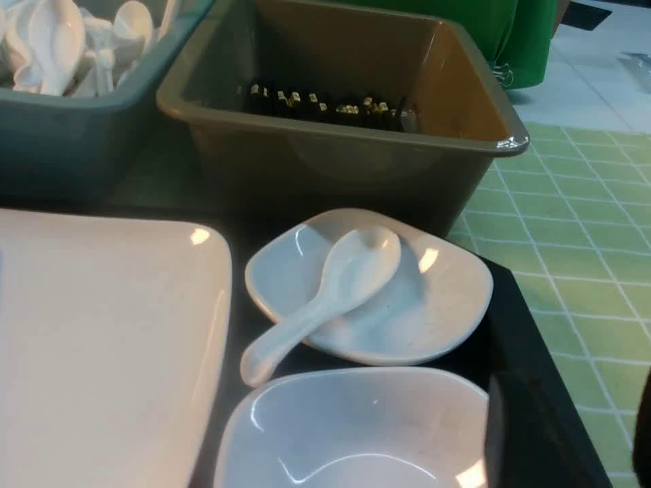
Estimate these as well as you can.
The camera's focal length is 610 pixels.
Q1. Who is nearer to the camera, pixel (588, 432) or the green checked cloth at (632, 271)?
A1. Pixel (588, 432).

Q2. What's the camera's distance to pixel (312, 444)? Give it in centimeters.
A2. 27.3 centimeters.

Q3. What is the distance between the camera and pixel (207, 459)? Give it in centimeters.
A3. 26.4 centimeters.

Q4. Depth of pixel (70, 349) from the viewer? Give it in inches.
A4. 12.3 inches.

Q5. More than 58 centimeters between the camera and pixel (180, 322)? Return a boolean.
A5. False

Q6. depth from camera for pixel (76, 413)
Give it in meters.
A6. 0.281 meters.

